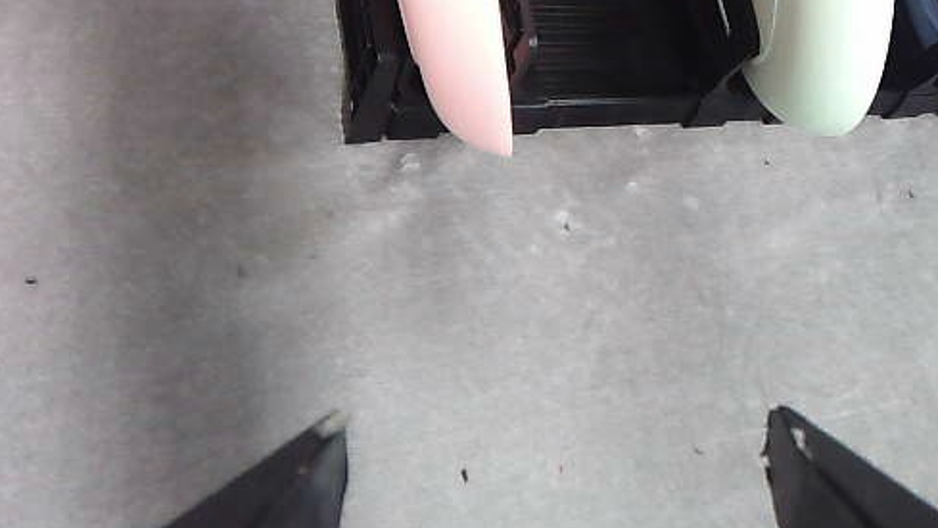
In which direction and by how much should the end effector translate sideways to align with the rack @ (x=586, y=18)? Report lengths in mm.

13mm right.

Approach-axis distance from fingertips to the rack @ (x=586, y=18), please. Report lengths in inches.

13.6in forward.

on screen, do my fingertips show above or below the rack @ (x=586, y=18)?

Below.

